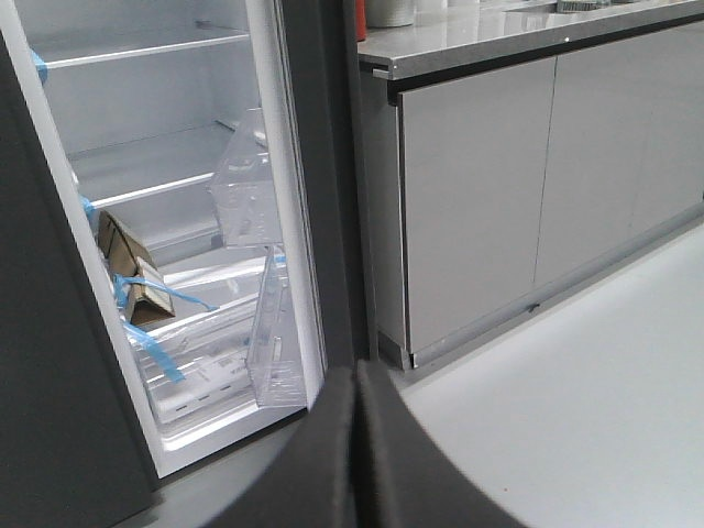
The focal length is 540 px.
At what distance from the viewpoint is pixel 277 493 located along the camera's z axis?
0.226 ft

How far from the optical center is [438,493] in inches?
2.72

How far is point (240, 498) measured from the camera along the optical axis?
6.8cm

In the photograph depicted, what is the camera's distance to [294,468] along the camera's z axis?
2.96 inches

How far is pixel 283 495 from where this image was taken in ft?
0.225

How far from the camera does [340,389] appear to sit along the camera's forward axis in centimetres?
9.9

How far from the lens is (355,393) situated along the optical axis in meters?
0.099

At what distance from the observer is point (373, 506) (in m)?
0.072

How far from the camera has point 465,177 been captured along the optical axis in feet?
4.117
